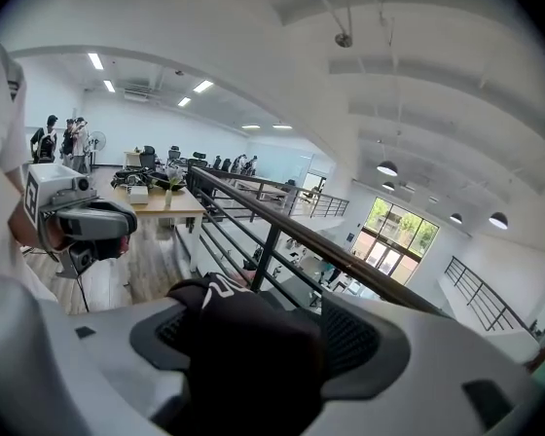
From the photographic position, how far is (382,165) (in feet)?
9.636

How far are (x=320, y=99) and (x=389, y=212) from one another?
6.327 metres

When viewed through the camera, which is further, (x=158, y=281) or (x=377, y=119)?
(x=377, y=119)

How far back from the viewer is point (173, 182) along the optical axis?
1034 millimetres

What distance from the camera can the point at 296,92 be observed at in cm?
224.9

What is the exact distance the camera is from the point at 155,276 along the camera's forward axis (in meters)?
1.181

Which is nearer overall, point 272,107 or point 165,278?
point 165,278

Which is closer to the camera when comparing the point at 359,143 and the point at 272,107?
the point at 272,107

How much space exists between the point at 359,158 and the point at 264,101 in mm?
5515

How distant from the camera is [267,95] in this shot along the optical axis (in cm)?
195.0

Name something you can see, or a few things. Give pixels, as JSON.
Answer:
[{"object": "sweatshirt", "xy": [236, 348]}]

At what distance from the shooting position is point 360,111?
10.484 ft

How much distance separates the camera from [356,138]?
4.642 metres

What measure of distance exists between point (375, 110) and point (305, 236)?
4.299 meters

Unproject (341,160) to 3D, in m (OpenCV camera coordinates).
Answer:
(2.375, -1.989, 4.659)

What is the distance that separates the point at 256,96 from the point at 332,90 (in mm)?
2252

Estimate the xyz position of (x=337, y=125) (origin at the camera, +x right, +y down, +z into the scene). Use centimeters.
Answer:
(182.4, -258.1, 354.8)

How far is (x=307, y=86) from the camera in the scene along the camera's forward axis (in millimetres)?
2293
